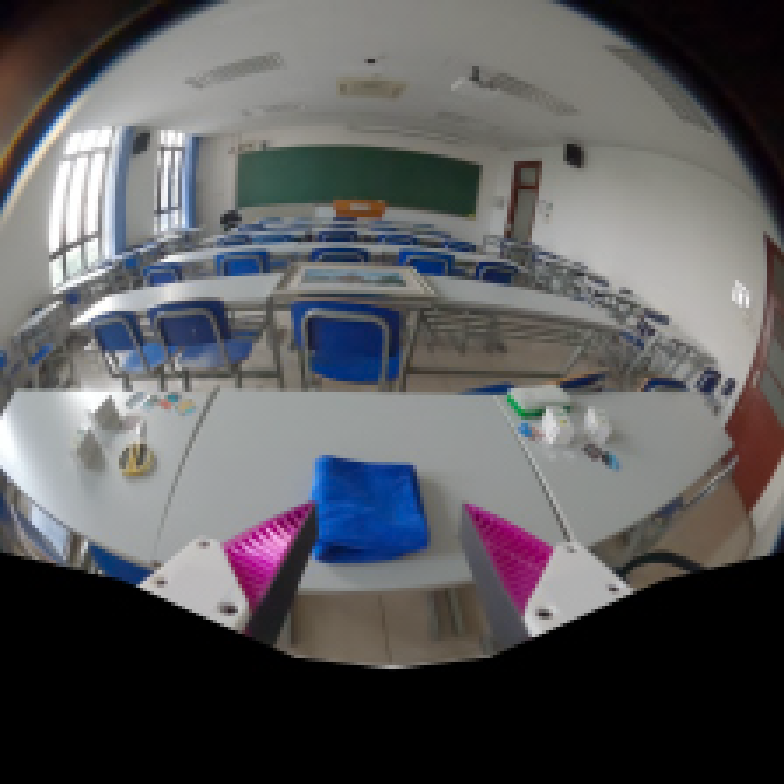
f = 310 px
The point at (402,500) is 30 millimetres above the table.
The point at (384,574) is 0 millimetres above the table.
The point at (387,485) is 28 millimetres above the table.
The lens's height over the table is 372 millimetres.
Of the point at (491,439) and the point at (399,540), the point at (399,540) is higher.
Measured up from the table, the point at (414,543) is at 32 millimetres.
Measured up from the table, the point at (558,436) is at 25 millimetres.
